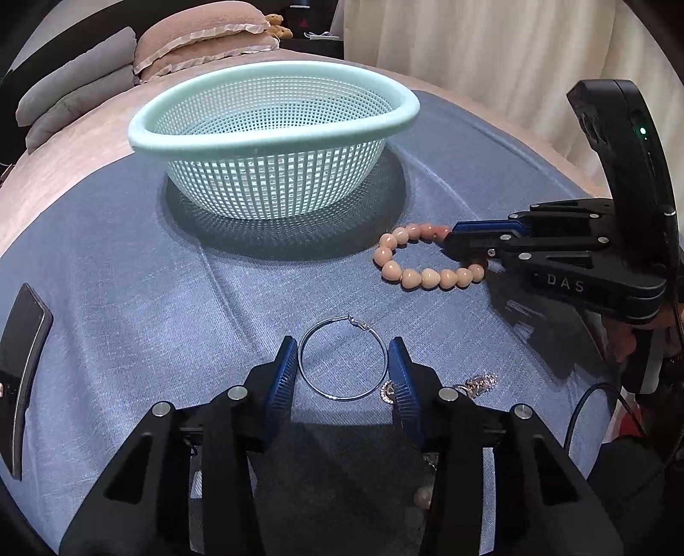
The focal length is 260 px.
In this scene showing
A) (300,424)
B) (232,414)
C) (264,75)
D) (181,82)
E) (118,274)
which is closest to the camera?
(232,414)

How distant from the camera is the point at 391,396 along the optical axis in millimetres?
111

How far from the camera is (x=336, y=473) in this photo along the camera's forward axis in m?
0.087

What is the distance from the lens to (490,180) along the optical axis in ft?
0.766

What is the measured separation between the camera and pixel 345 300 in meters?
0.141

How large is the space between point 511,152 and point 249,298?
386 mm

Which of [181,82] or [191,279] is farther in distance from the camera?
[181,82]

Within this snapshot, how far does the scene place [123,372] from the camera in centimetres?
9.4

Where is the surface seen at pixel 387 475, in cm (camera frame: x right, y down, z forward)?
(2.0, 8.4, 8.8)

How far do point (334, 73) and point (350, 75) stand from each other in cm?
1.8

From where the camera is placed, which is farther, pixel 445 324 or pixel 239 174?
pixel 445 324

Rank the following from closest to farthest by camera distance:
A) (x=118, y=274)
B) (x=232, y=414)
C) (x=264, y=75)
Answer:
(x=232, y=414) → (x=118, y=274) → (x=264, y=75)

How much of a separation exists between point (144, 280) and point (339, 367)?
12.4 cm

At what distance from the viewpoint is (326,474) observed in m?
0.087

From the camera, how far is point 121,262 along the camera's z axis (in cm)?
12.9

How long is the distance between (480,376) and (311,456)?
0.092 m

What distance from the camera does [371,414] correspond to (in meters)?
0.105

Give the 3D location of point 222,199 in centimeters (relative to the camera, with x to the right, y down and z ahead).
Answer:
(-6.6, -4.4, 13.2)

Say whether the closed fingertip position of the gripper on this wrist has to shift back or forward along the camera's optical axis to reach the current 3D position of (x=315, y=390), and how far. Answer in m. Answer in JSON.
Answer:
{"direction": "back", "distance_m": 0.020}

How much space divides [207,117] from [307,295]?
198mm

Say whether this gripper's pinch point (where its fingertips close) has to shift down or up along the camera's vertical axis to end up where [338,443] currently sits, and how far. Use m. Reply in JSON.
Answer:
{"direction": "down", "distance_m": 0.035}

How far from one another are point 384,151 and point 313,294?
16.9cm

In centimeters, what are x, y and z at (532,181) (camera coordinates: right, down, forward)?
(24.2, -12.3, 25.0)

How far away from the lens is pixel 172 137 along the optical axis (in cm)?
8.7

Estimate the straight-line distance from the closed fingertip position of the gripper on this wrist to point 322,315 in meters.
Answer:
0.019

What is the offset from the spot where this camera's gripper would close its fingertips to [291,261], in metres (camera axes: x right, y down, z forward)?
(-0.028, -0.045, 0.020)

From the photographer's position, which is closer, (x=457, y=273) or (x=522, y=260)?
(x=522, y=260)
